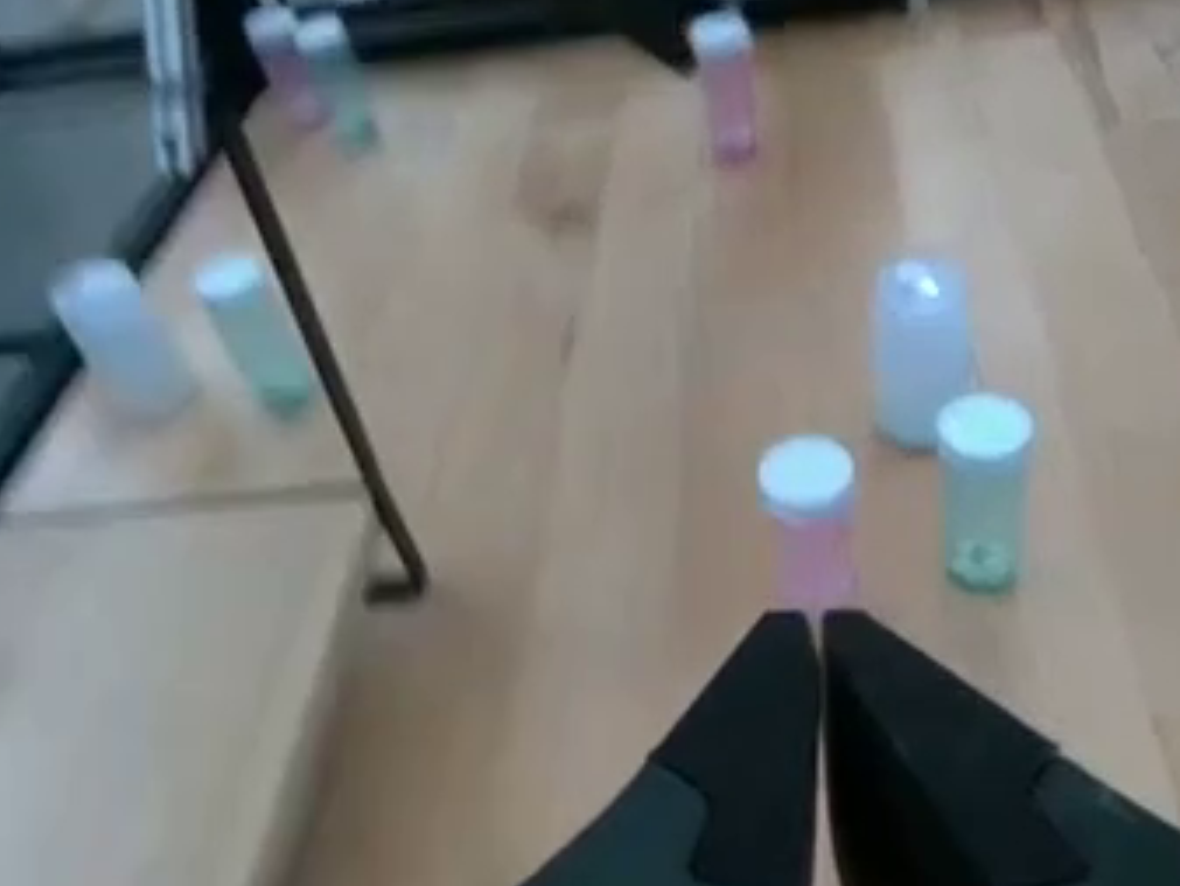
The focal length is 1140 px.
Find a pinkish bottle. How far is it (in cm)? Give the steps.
Position in the image: (733, 96)
Edge pixels: (714, 11), (746, 158)
Span in pixels = √((746 − 714)² + (158 − 11)²) = 150 px
Actual span ≈ 7.1 cm
Distance from the camera = focal length × actual span ÷ span in pixels = 1140 × 7.1 ÷ 150 = 54.0 cm
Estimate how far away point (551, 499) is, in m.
0.416
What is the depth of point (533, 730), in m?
0.346
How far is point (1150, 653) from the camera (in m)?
0.336
